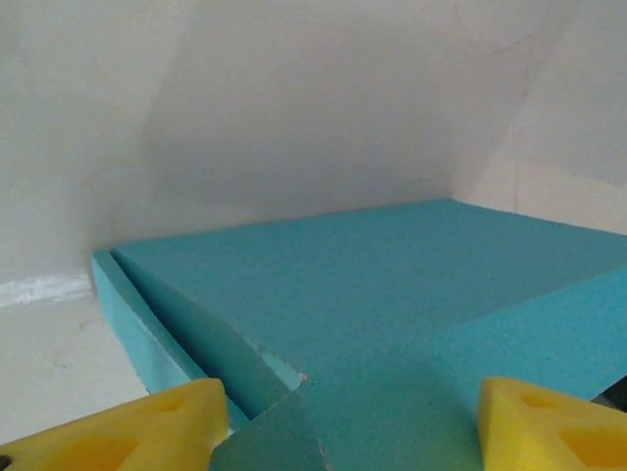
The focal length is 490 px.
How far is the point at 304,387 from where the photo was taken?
91mm

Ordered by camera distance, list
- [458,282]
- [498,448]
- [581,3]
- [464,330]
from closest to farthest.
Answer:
1. [498,448]
2. [464,330]
3. [458,282]
4. [581,3]

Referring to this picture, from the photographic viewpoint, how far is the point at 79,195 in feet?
0.60

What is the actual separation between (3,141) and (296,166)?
0.373ft

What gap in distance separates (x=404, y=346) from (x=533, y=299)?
4.7 centimetres

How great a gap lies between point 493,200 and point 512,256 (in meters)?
0.16

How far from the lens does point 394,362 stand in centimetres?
10.2

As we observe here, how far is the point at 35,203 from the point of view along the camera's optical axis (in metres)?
0.17

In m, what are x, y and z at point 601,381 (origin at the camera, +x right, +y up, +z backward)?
(0.083, -0.042, -0.135)

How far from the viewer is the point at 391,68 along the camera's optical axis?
238 millimetres

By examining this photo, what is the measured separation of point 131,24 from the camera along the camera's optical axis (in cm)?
17.2

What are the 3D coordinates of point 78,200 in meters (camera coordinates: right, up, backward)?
(-0.086, 0.013, -0.182)

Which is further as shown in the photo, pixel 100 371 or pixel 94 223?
pixel 100 371

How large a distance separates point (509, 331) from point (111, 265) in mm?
138

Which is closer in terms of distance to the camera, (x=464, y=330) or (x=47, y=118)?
(x=464, y=330)

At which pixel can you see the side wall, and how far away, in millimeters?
(133,309), 154 millimeters

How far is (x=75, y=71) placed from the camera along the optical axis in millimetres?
168

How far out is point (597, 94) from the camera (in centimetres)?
34.7
